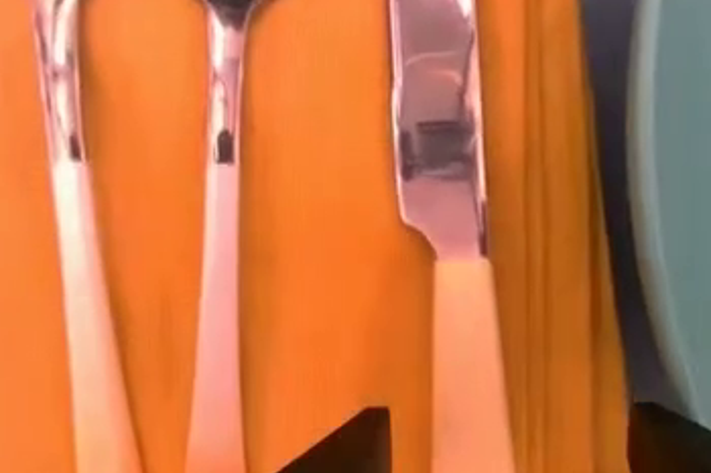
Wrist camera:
(1) Sideways move to line up with the yellow napkin at pixel (319, 244), please. Answer in metres.
Solution: left 0.033
(2) fingertips—the knife at pixel (449, 244) distance (metres)? Digits only.
Solution: 0.035
(3) From the gripper's perspective, how far above or below its aim is the yellow napkin at pixel (319, 244) (metres)?
Solution: up 0.026
